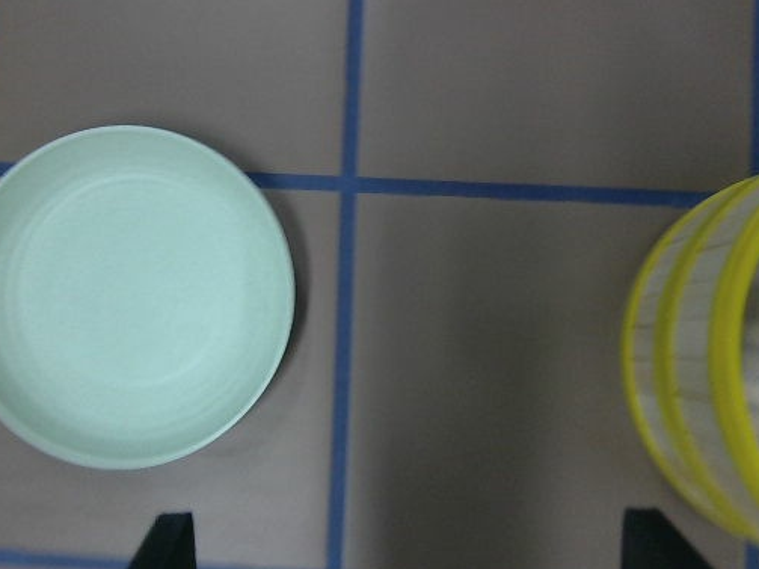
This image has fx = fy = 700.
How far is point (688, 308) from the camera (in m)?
0.324
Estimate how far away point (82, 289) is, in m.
0.430
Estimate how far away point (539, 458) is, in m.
0.415
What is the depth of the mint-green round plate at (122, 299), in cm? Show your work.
Real span ≈ 19.9 cm
Opposite edges: (122, 127), (122, 468)
Span in pixels = 468 - 127 = 341 px
Depth = focal length * real span / span in pixels = 700 * 19.9 / 341 = 40.9 cm
